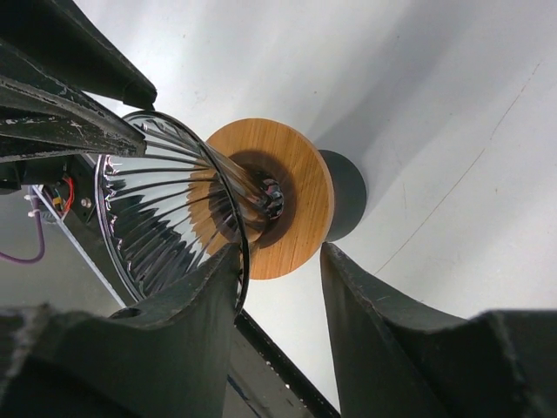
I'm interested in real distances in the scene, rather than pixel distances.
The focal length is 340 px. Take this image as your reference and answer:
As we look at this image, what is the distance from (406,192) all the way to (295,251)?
0.499 ft

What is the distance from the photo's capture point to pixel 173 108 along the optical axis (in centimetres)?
40.9

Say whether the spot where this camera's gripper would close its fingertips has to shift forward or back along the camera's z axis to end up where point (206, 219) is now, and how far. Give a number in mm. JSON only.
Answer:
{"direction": "forward", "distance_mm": 66}

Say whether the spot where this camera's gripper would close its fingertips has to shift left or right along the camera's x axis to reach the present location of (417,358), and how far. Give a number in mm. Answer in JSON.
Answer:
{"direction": "right", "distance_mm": 20}

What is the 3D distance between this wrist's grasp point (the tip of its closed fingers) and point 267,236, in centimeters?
5.8

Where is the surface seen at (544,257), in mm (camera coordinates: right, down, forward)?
(206, 36, 265)

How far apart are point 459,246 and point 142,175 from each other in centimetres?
25.6

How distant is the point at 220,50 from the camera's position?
1.225 ft

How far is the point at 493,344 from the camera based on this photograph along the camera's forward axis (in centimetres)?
3.2

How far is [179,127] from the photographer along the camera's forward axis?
167 mm

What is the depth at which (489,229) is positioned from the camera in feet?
0.916

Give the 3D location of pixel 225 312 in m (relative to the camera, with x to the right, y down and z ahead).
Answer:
(-0.017, 0.031, 0.104)

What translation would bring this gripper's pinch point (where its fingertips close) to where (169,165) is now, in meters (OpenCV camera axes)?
(-0.062, -0.042, 0.039)

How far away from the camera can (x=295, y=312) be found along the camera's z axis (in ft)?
1.196

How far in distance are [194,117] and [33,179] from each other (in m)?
0.253

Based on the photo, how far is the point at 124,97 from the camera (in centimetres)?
16.8

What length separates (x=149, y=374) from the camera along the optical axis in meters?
0.054

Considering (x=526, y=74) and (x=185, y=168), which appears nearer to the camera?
(x=185, y=168)

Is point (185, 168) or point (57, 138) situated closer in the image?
point (57, 138)

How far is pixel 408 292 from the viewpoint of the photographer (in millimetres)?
311

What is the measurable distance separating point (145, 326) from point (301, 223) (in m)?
0.139

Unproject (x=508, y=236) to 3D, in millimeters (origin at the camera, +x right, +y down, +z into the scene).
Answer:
(184, 21, 273)

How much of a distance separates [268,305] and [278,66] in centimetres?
25.4

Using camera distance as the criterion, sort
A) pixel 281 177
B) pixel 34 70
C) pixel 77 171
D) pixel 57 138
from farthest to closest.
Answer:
pixel 77 171 > pixel 281 177 > pixel 57 138 > pixel 34 70

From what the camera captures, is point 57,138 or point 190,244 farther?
point 190,244

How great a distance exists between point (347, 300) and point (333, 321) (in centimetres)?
2.2

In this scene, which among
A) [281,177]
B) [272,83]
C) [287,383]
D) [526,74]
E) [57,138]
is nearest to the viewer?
[57,138]
